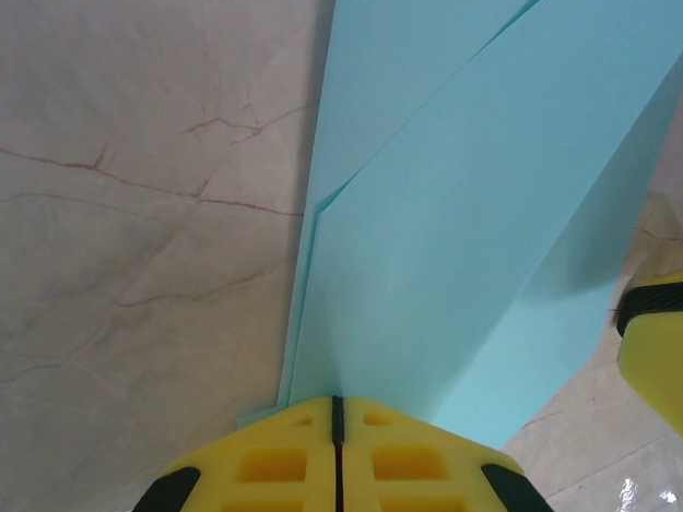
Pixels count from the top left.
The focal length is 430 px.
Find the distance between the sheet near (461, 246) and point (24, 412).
Approx. 85 mm
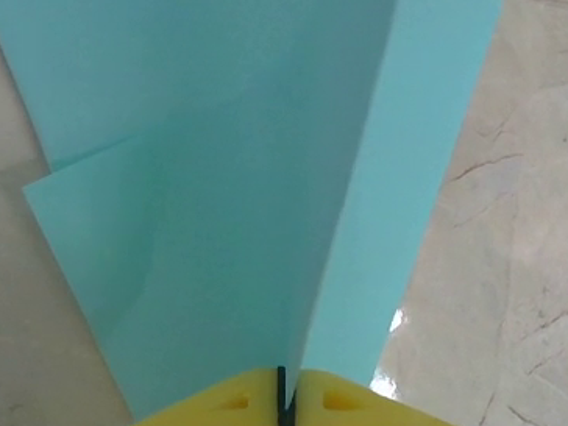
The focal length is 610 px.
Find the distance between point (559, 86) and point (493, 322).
Approx. 54 mm
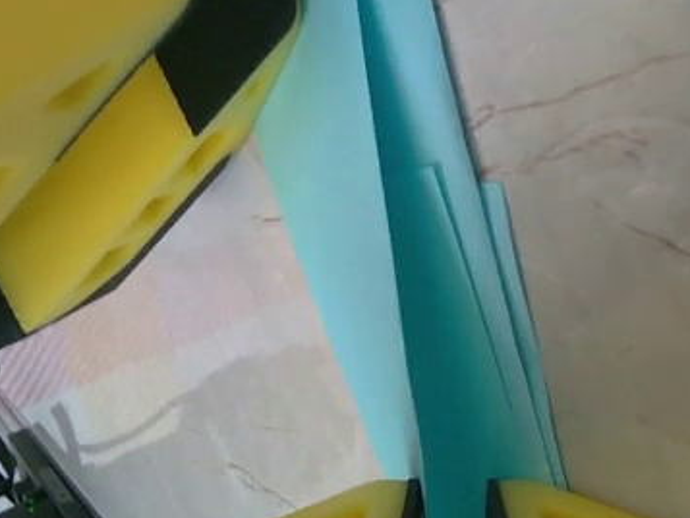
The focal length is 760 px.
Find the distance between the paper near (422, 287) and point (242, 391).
Approx. 79 mm
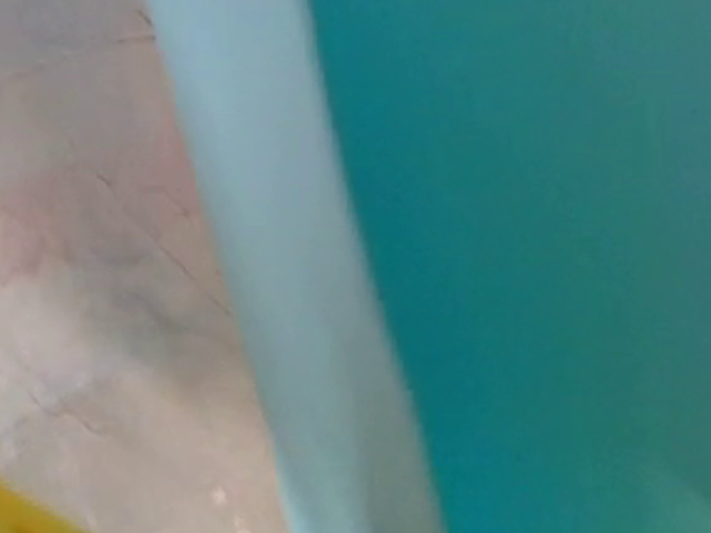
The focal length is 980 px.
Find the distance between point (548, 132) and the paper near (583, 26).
Approx. 9 mm
